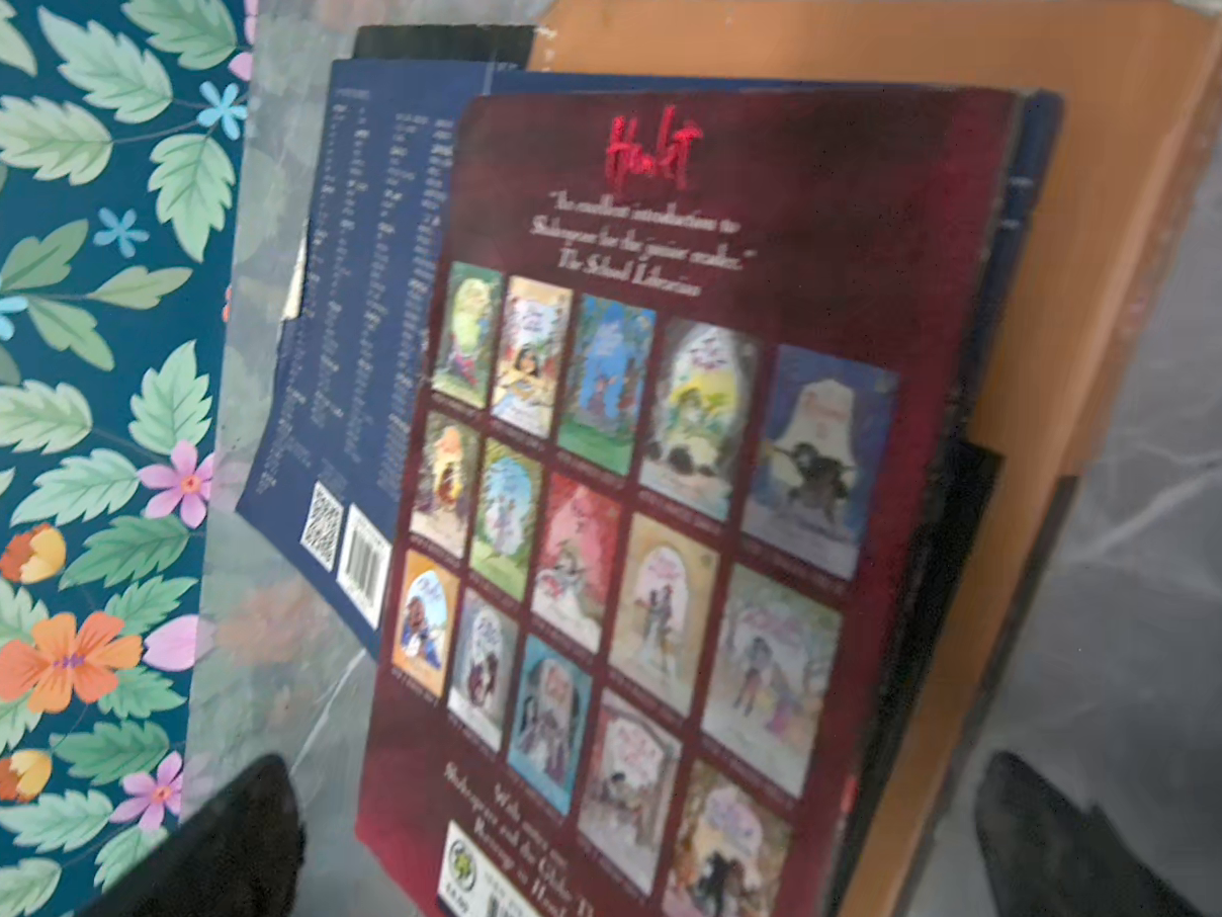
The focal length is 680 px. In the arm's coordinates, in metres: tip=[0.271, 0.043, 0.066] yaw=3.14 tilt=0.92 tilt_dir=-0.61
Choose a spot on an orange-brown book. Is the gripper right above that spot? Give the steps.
Orange-brown book: at (1089, 176)
Where the gripper would land: (761, 719)
Offset right in the picture ≈ 0.043 m
Offset up in the picture ≈ 0.082 m
Picture right, in the arm's axes = (cos(yaw), sin(yaw)) = (cos(3.14), sin(3.14)) = (-1.000, 0.002)
Picture up, in the arm's axes = (-sin(yaw), cos(yaw)) = (-0.002, -1.000)
Move = offset right × picture right + offset up × picture up = 0.043 × (-1.000, 0.002) + 0.082 × (-0.002, -1.000) = (-0.043, -0.082) m
Target = tip + move = (0.271, 0.043) + (-0.043, -0.082) = (0.228, -0.039) m
Distance to move = √((-0.043)² + (-0.082)²) = 0.093 m
Lined up (within 0.02 m)? 0.093 ≥ 0.02, so no
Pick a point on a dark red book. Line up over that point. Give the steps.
Dark red book: at (666, 495)
Where the gripper would land: (761, 719)
Offset right in the picture ≈ -0.020 m
Offset up in the picture ≈ 0.035 m
Picture right, in the arm's axes = (cos(yaw), sin(yaw)) = (cos(3.14), sin(3.14)) = (-1.000, 0.002)
Picture up, in the arm's axes = (-sin(yaw), cos(yaw)) = (-0.002, -1.000)
Move = offset right × picture right + offset up × picture up = -0.020 × (-1.000, 0.002) + 0.035 × (-0.002, -1.000) = (0.020, -0.035) m
Target = tip + move = (0.271, 0.043) + (0.020, -0.035) = (0.291, 0.008) m
Distance to move = √(0.020² + (-0.035)²) = 0.040 m
Lined up before moving (within 0.02 m)? 0.040 ≥ 0.02, so no
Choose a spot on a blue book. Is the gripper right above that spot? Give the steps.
Blue book: at (373, 334)
Where the gripper would land: (761, 719)
Offset right in the picture ≈ -0.167 m
Offset up in the picture ≈ 0.074 m
Picture right, in the arm's axes = (cos(yaw), sin(yaw)) = (cos(3.14), sin(3.14)) = (-1.000, 0.002)
Picture up, in the arm's axes = (-sin(yaw), cos(yaw)) = (-0.002, -1.000)
Move = offset right × picture right + offset up × picture up = -0.167 × (-1.000, 0.002) + 0.074 × (-0.002, -1.000) = (0.167, -0.074) m
Target = tip + move = (0.271, 0.043) + (0.167, -0.074) = (0.438, -0.031) m
Distance to move = √(0.167² + (-0.074)²) = 0.183 m
Lined up (within 0.02 m)? 0.183 ≥ 0.02, so no
